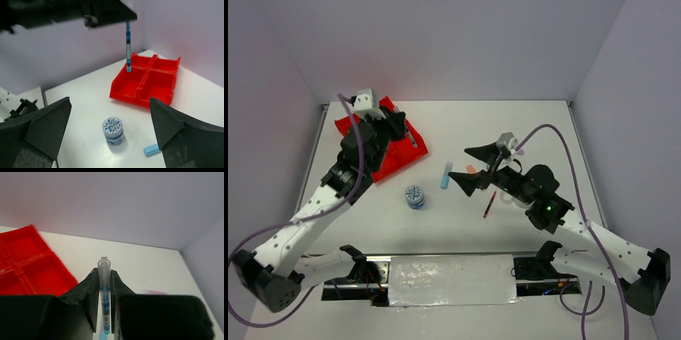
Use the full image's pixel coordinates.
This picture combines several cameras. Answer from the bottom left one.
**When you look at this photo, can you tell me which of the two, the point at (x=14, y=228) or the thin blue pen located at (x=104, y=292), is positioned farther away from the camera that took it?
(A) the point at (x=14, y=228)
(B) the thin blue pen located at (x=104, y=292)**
A

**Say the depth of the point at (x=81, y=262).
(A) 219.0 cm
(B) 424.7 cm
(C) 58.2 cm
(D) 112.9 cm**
C

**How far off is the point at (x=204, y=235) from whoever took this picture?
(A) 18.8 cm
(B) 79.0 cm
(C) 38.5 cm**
B

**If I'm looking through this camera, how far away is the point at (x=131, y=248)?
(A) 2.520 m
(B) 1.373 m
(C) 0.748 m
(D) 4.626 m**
C

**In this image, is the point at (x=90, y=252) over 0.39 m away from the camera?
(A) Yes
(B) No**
A

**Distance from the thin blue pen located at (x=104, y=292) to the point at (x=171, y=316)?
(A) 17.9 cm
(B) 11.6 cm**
B

